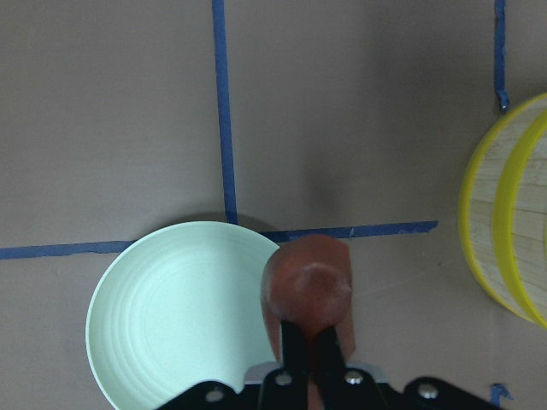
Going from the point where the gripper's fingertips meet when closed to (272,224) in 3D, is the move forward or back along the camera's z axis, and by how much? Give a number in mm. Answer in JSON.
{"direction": "forward", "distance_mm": 197}

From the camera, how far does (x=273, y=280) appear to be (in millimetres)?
161

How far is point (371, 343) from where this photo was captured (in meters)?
0.372

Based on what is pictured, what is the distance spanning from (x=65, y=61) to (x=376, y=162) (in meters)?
0.282

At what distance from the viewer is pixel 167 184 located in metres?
0.350

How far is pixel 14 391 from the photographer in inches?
14.28

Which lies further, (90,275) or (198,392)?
(90,275)

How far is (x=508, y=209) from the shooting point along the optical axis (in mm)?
290

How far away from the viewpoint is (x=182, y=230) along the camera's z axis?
0.330 m

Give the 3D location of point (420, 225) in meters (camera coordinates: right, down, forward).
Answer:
(0.132, 0.017, 0.363)

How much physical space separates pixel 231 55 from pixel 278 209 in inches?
5.48

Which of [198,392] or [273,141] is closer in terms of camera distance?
[198,392]

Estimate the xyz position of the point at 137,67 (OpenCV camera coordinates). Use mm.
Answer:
(-118, -119, 338)

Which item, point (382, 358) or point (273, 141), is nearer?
point (273, 141)

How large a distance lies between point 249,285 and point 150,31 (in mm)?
236

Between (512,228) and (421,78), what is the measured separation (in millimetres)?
149

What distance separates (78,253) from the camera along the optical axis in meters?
0.353

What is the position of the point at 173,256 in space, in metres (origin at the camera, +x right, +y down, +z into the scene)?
(-0.090, 0.044, 0.349)

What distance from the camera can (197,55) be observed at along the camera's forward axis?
339 millimetres

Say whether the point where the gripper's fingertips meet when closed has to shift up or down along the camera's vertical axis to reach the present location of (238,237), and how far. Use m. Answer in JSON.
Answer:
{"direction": "up", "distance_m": 0.031}

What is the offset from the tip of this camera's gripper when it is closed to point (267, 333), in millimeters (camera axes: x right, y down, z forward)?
(-16, -4, 7)

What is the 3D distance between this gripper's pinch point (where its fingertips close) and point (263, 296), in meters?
0.029

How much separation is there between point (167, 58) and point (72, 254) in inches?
7.52

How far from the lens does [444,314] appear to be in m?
0.372

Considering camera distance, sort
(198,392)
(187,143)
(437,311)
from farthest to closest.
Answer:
1. (437,311)
2. (187,143)
3. (198,392)

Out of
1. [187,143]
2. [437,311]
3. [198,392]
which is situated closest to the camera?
[198,392]

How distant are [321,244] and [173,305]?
23.0 centimetres
